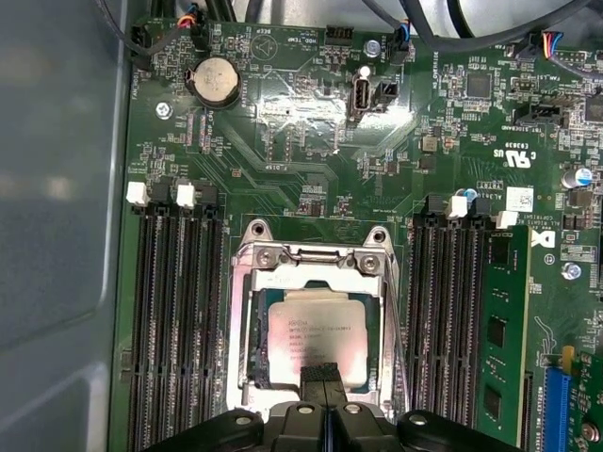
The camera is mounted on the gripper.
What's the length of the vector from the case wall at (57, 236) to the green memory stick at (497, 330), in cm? Roughly 17.4 centimetres.
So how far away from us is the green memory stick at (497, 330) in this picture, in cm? Roughly 15.6 centimetres.
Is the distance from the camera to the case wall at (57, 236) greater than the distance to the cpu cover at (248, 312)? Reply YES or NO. NO.
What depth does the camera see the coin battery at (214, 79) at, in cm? Roughly 16.6 centimetres.
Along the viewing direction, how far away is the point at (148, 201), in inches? Roughly 6.3 inches.
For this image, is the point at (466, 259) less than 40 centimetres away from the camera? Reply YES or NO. YES.
